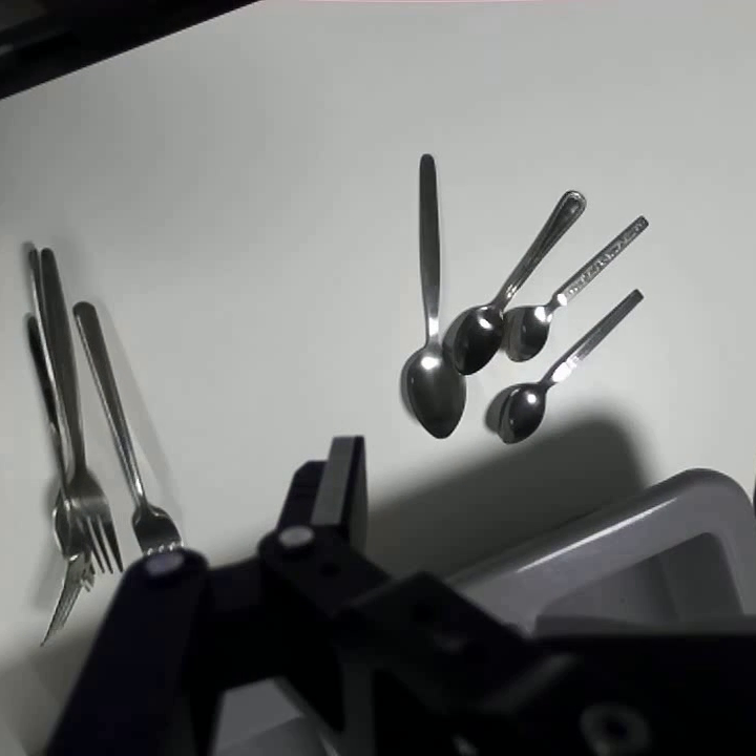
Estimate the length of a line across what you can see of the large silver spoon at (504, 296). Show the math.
Actual span ~ 12.7 cm
Edges: (453, 363), (583, 197)
Span in the image = sqrt((583 - 453)**2 + (363 - 197)**2) = 211 px
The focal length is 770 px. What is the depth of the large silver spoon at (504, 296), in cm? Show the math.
Distance = focal length * actual span / span in the image = 770 * 12.7 / 211 = 46.3 cm
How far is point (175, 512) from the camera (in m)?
0.463
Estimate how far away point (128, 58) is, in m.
0.412
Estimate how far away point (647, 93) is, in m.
0.463
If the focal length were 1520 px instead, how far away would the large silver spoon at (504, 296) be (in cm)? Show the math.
Distance = focal length * actual span / span in the image = 1520 * 12.7 / 211 = 91.5 cm
